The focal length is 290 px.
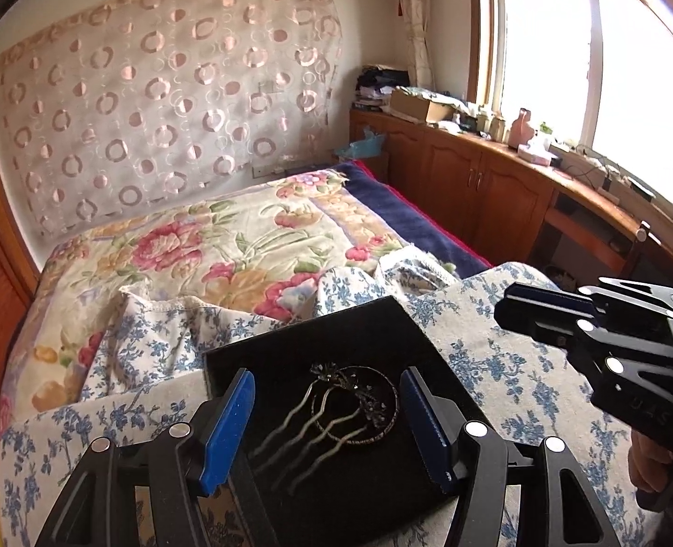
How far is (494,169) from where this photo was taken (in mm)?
1133

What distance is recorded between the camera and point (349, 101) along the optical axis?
1.86m

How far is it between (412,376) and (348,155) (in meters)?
1.70

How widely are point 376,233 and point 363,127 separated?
1328 millimetres

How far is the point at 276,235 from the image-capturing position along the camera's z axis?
0.90 meters

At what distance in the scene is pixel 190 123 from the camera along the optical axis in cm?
143.8

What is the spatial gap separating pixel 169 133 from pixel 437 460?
1.93 m

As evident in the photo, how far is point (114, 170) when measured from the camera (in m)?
1.31

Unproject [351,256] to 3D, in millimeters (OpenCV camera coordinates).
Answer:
(42, -46, 803)

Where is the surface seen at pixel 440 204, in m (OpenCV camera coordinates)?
(0.577, -0.391, 1.514)

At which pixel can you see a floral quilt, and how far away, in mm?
(235,244), 864 mm

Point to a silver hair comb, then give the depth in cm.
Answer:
(328, 422), 16.2 cm

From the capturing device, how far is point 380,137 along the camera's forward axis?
66.12 inches

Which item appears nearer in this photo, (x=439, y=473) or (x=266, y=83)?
(x=439, y=473)

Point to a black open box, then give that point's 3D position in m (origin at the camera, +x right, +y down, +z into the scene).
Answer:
(352, 338), at (0.011, 0.043, 0.189)

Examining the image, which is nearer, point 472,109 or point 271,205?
point 271,205

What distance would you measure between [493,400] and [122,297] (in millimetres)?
773

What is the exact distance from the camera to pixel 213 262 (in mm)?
780

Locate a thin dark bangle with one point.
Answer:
[387, 403]

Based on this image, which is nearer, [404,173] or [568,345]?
[568,345]

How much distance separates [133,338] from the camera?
0.48 meters
